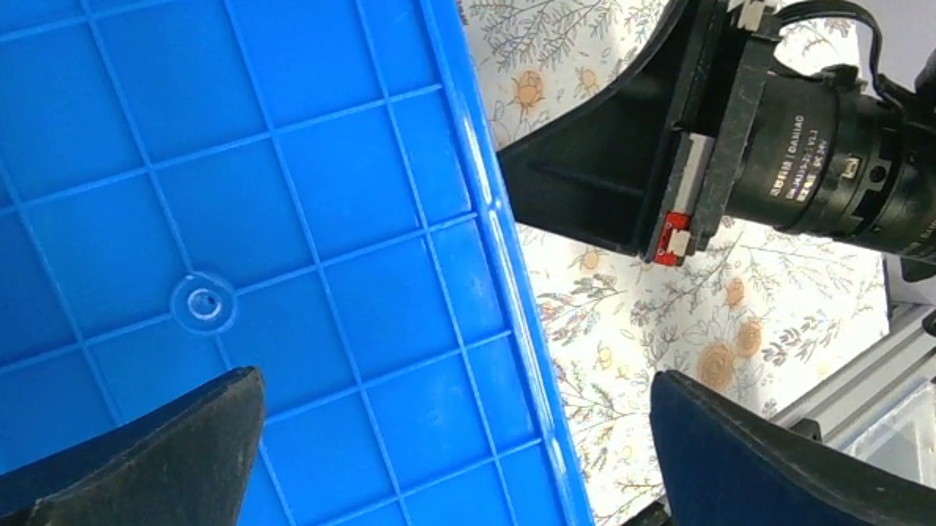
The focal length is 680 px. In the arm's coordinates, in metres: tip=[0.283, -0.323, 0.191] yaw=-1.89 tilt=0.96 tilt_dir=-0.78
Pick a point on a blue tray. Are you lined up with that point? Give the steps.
Blue tray: at (152, 186)
Spot straight below the gripper: (305, 338)
Error right in the image ≈ -0.048 m
Error up in the image ≈ 0.049 m
Image right, in the arm's axes = (cos(yaw), sin(yaw)) = (cos(-1.89), sin(-1.89)) = (-0.314, -0.949)
Image up, in the arm's axes = (-sin(yaw), cos(yaw)) = (0.949, -0.314)
Move = error right × image right + error up × image up = -0.048 × (-0.314, -0.949) + 0.049 × (0.949, -0.314) = (0.062, 0.030) m
New position = tip + move = (0.283, -0.323) + (0.062, 0.030) = (0.345, -0.293) m
Length of the move = √(0.062² + 0.030²) = 0.069 m
Lined up (within 0.02 m)? 0.069 ≥ 0.02, so no
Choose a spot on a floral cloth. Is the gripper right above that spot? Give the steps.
Floral cloth: at (755, 320)
Spot straight below the gripper: (305, 338)
Error right in the image ≈ 0.371 m
Error up in the image ≈ -0.015 m (measured in the arm's xy plane; from this camera angle, the point appears above the landing spot)
Image right, in the arm's axes = (cos(yaw), sin(yaw)) = (cos(-1.89), sin(-1.89)) = (-0.314, -0.949)
Image up, in the arm's axes = (-sin(yaw), cos(yaw)) = (0.949, -0.314)
Move = error right × image right + error up × image up = 0.371 × (-0.314, -0.949) + (-0.015) × (0.949, -0.314) = (-0.131, -0.347) m
New position = tip + move = (0.283, -0.323) + (-0.131, -0.347) = (0.152, -0.670) m
Length of the move = √((-0.131)² + (-0.347)²) = 0.371 m
Lined up (within 0.02 m)? 0.371 ≥ 0.02, so no
